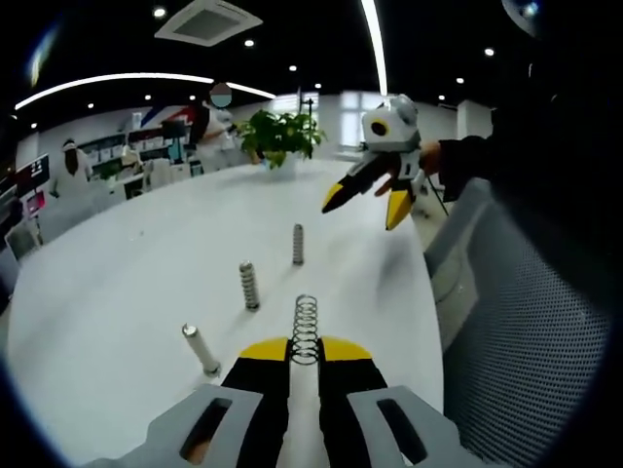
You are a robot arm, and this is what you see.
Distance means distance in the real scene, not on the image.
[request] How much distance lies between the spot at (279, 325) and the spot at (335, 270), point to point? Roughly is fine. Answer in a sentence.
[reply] The spot at (279, 325) and the spot at (335, 270) sit about 118 mm from each other.
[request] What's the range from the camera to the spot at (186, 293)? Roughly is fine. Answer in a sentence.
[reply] In camera coordinates, the spot at (186, 293) has a depth of 224 mm.
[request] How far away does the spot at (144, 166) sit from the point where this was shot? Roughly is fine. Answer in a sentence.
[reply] Along the camera's viewing axis, the spot at (144, 166) is 2047 mm out.
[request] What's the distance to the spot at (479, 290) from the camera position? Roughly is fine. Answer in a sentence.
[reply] The photo places the spot at (479, 290) at a depth of 183 mm.
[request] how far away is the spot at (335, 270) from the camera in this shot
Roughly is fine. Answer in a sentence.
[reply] The camera is separated from the spot at (335, 270) by 282 mm.
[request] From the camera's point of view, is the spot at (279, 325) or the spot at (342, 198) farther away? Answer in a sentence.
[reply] Seen from the camera, of the spot at (342, 198) and the spot at (279, 325) the further one is the spot at (342, 198).
